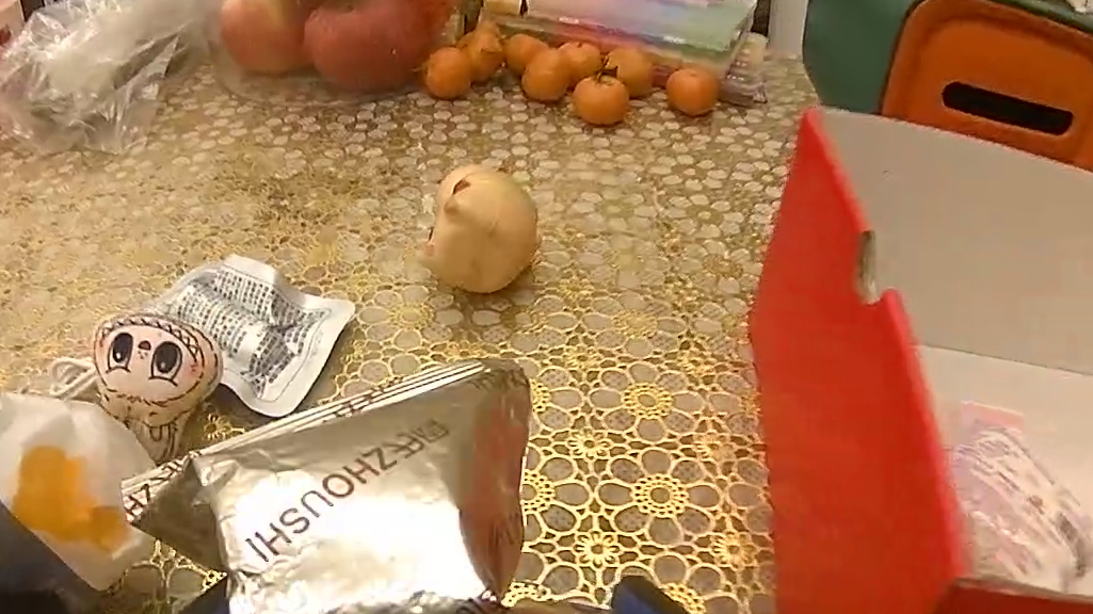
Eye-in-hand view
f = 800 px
Query: In this picture, how far from the camera is the red shoebox at (933, 270)?
Result: 0.295 m or so.
Query: Tell me how wide the tan plush toy at (483, 241) is.
Result: Probably around 0.045 m.
